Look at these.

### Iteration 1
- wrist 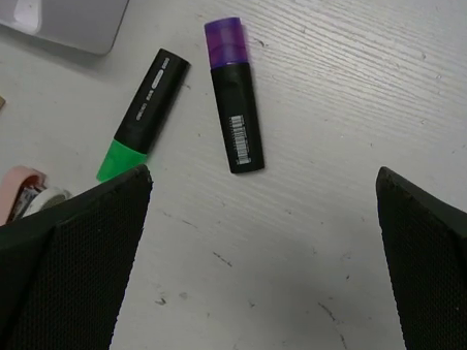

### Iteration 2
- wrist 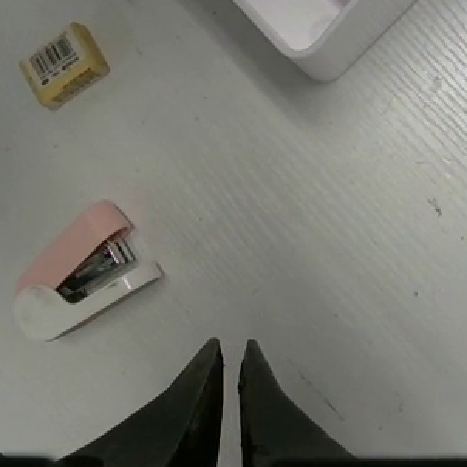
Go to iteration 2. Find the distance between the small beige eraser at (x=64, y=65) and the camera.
10.2 inches
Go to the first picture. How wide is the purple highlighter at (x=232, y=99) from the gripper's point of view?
1.0 inches
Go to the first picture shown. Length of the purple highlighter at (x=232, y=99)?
4.1 inches
